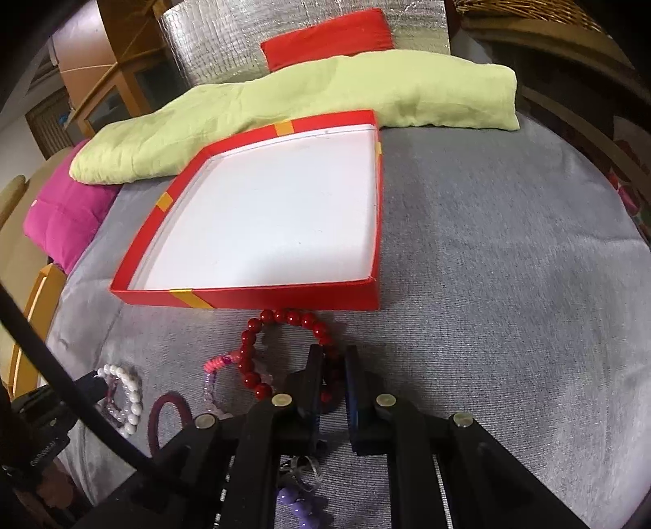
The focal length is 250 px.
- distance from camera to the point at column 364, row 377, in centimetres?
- about 8.9 centimetres
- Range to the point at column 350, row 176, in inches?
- about 8.5 inches
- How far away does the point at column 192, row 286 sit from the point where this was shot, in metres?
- about 0.186 metres
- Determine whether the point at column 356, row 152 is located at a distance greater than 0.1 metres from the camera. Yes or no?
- yes
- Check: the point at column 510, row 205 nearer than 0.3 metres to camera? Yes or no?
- yes
